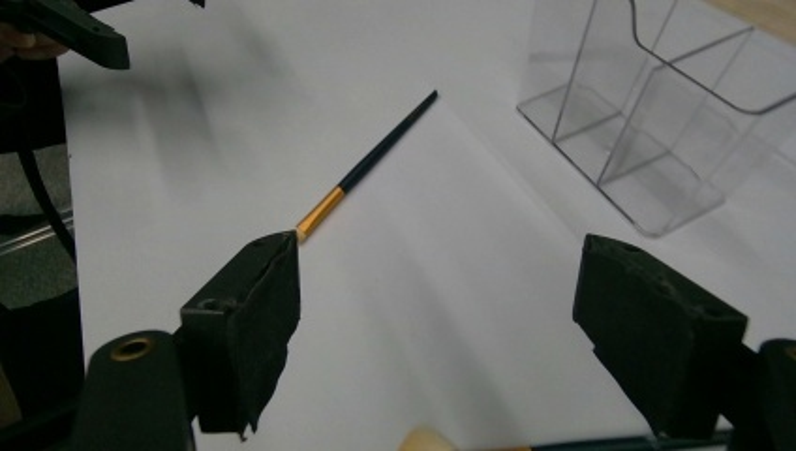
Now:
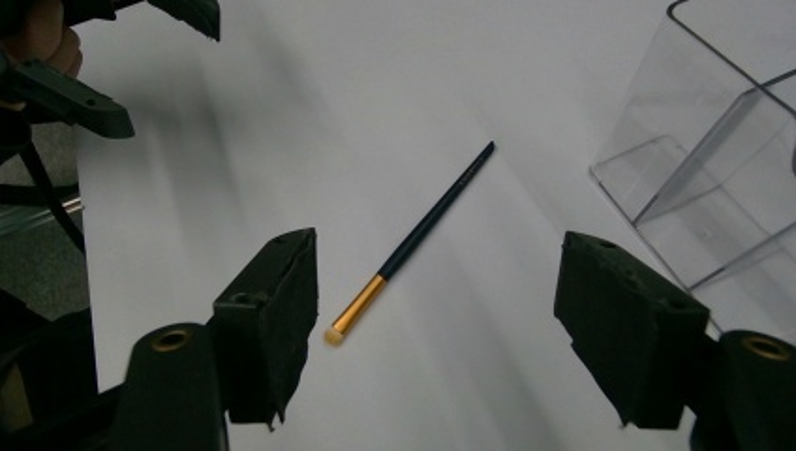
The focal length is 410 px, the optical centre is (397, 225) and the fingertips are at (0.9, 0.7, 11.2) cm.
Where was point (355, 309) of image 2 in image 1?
[316, 215]
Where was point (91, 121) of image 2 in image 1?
[94, 49]
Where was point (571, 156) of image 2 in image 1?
[500, 98]
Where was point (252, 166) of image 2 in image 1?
[229, 122]
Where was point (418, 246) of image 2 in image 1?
[373, 165]
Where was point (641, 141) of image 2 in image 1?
[556, 85]
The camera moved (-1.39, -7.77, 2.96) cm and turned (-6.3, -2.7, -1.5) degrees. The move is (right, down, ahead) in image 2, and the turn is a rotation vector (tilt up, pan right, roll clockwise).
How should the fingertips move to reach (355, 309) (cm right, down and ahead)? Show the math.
In image 1: (316, 215)
Lens distortion: small
Without the rotation = (316, 215) rotated by (6.3, 2.7, 1.5) degrees = (336, 168)
Shift in y = 168 - 309 = -141 px
Pixels from centre = 168 - 225 = -57 px
Depth = (focal length × move down - pixels from centre × move ahead) / shift = (410 × (-7.77) - (-57) × 2.96) / (-141) = (-3185.7 - (-168.72)) / (-141) = -3016.98 / (-141) = 21.4 cm
Right of the camera = (x - centre x) × depth / focal length = (355 - 397) × 21.4 / 410 = -2.2 cm
Down from the camera = (y - centre y) × depth / focal length = (309 - 225) × 21.4 / 410 = 4.4 cm
Offset = (right, down, depth) - fingertips = (-2.2, 4.4, 21.4) - (0.9, 0.7, 11.2) = (-3.1, 3.7, 10.2) cm
Between the fingers? no
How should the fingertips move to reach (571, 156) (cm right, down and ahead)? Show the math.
In image 1: (500, 98)
Lens distortion: small
Without the rotation = (500, 98) rotated by (6.3, 2.7, 1.5) degrees = (530, 48)
Shift in y = 48 - 156 = -108 px
Pixels from centre = 48 - 225 = -177 px
Depth = (focal length × move down - pixels from centre × move ahead) / shift = (410 × (-7.77) - (-177) × 2.96) / (-108) = (-3185.7 - (-523.92)) / (-108) = -2661.78 / (-108) = 24.6 cm
Right of the camera = (x - centre x) × depth / focal length = (571 - 397) × 24.6 / 410 = 10.4 cm
Down from the camera = (y - centre y) × depth / focal length = (156 - 225) × 24.6 / 410 = -4.1 cm
Offset = (right, down, depth) - fingertips = (10.4, -4.1, 24.6) - (0.9, 0.7, 11.2) = (9.5, -4.8, 13.4) cm
Between the fingers? no
